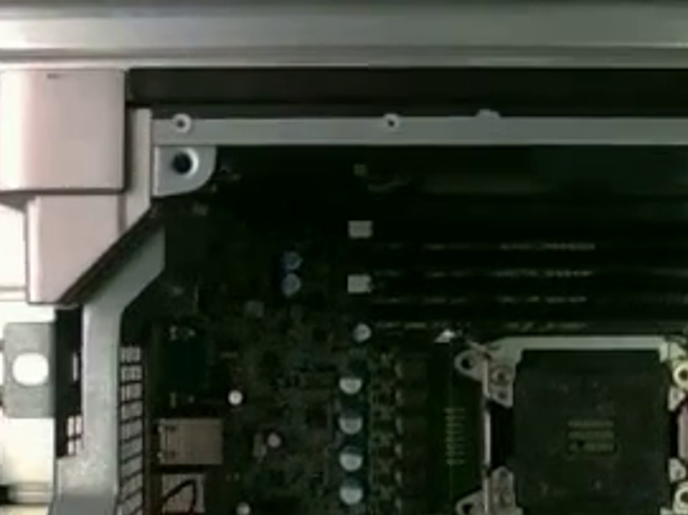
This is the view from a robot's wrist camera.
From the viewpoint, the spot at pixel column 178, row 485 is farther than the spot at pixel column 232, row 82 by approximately 111 millimetres.
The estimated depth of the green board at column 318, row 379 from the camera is 384 millimetres.
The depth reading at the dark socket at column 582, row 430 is 379 millimetres.
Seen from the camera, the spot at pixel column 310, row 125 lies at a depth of 242 millimetres.
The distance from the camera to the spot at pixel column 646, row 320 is 382 millimetres.
